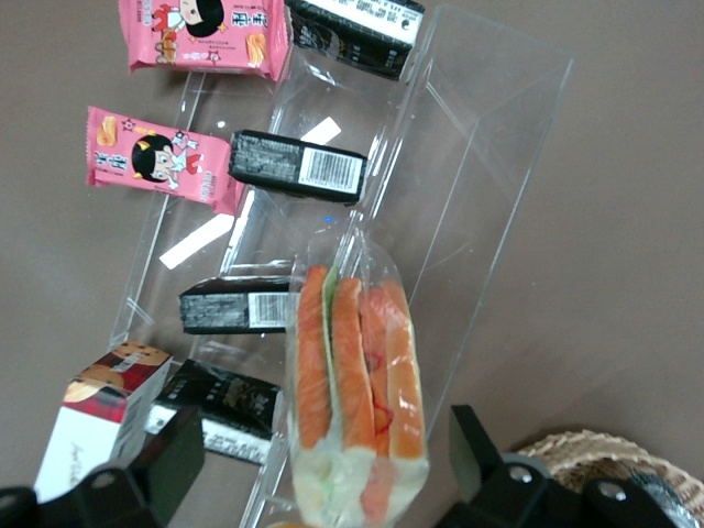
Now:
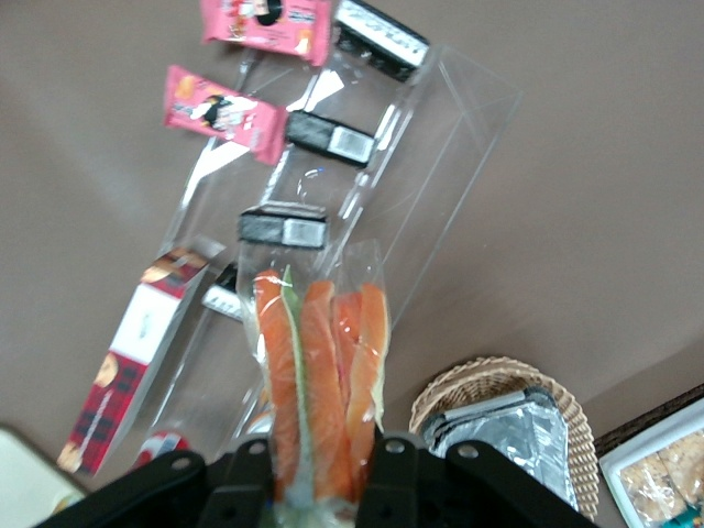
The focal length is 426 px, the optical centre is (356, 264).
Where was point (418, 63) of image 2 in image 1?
[412, 40]
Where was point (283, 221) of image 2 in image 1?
[245, 296]
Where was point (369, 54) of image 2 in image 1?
[339, 40]
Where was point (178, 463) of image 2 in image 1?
on the gripper
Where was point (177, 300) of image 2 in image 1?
[117, 424]
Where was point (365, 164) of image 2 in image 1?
[356, 196]
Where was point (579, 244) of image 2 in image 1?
[658, 265]
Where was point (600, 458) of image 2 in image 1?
out of view
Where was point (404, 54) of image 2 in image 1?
[389, 29]
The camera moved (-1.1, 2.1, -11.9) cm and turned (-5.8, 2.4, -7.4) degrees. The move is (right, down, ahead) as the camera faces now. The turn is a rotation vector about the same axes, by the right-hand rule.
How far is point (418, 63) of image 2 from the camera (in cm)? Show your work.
Same point in image 1: (412, 40)
Lens distortion: small
With the camera's turn undone = (412, 40) rotated by (5.8, -2.4, 7.4) degrees = (430, -8)
Parallax in y = -8 - 63 = -71 px
Pixels from centre = -8 - 264 = -272 px
Depth = (focal length · move down - pixels from centre · move ahead) / parallax = (426 · 2.1 - (-272) · (-11.9)) / (-71) = (894.6 - 3236.8) / (-71) = -2342.2 / (-71) = 33.0 cm
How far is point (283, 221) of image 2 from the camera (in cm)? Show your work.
Same point in image 1: (245, 296)
Lens distortion: small
With the camera's turn undone = (245, 296) rotated by (5.8, -2.4, 7.4) degrees = (225, 237)
Parallax in x = 225 - 283 = -58 px
Pixels from centre = 225 - 356 = -131 px
Depth = (focal length · move right - pixels from centre · move ahead) / parallax = (426 · (-1.1) - (-131) · (-11.9)) / (-58) = (-468.6 - 1558.9) / (-58) = -2027.5 / (-58) = 35.0 cm
